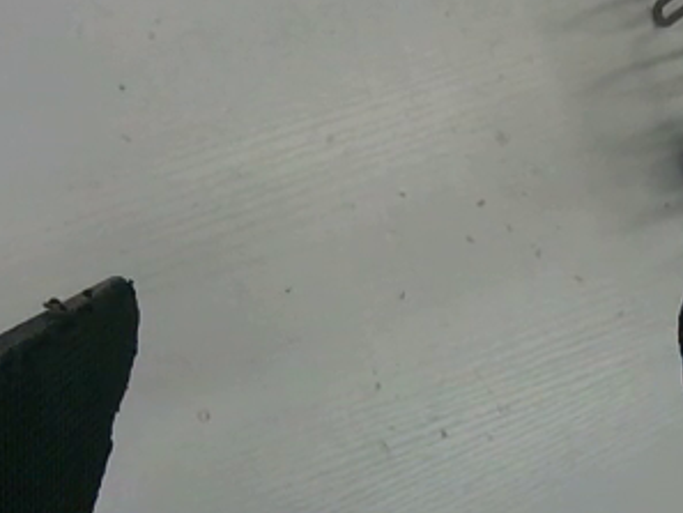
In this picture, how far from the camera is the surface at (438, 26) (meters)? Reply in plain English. From the lens, the surface at (438, 26) is about 0.359 meters away.
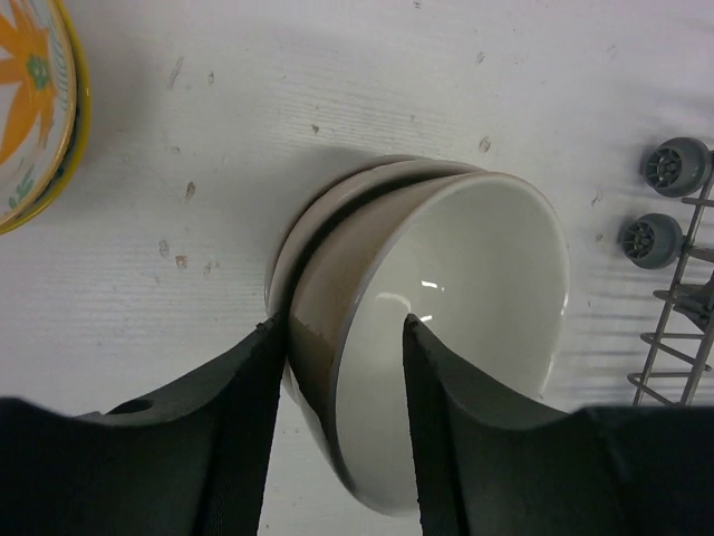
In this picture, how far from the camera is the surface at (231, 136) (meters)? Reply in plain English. From the lens, the surface at (231, 136) is about 0.216 meters away.
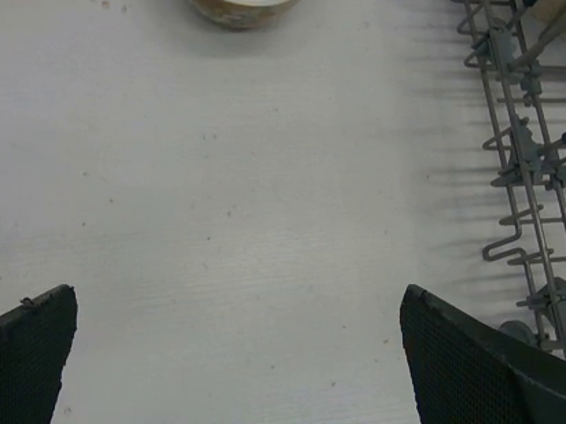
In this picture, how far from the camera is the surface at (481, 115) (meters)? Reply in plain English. From the lens, the surface at (481, 115) is about 0.454 meters away.
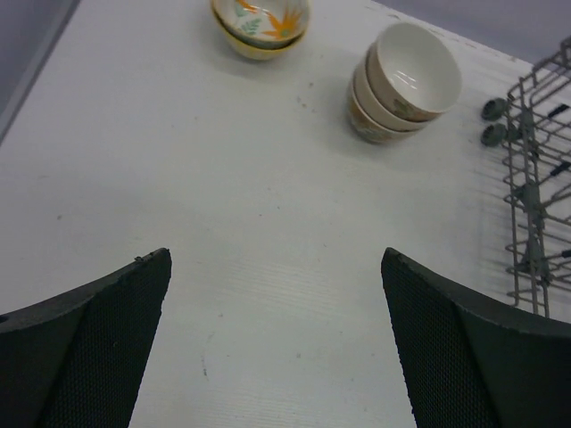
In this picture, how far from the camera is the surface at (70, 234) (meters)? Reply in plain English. From the lens, the surface at (70, 234) is about 0.346 meters away.
